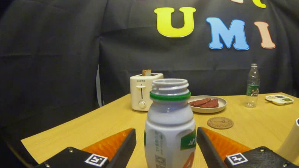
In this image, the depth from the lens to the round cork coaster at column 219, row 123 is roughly 34.0 centimeters.
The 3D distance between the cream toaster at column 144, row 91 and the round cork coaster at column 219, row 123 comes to 30.5 centimeters.
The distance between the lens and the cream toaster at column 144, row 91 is 47.6 centimeters.
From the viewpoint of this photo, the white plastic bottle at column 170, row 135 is 10.9 centimeters away.
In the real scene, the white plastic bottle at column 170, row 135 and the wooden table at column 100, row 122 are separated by 37.6 centimeters, point to point.
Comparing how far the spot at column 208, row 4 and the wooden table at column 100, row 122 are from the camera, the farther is the spot at column 208, row 4.
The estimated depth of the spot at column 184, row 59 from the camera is 79.1 centimeters.
